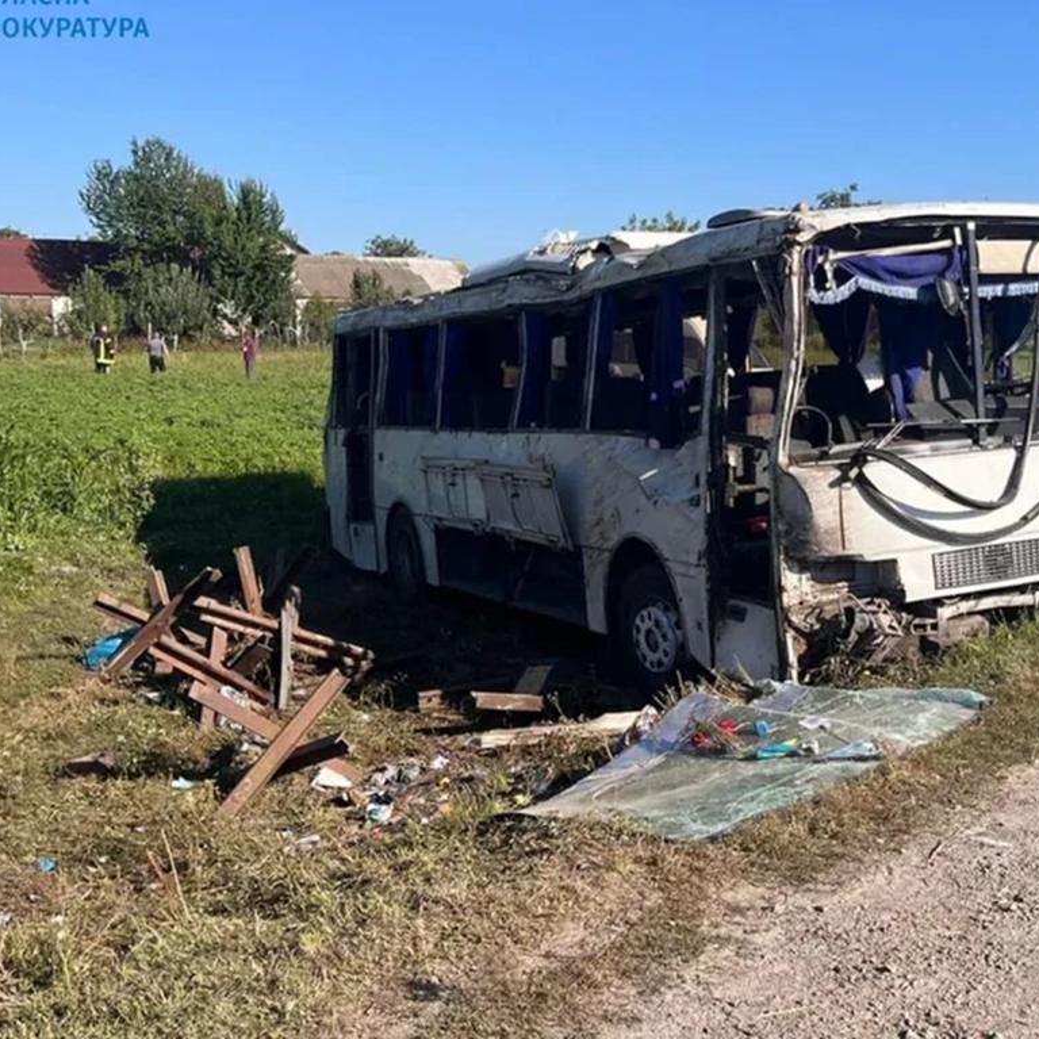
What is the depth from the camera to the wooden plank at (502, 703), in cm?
802.3
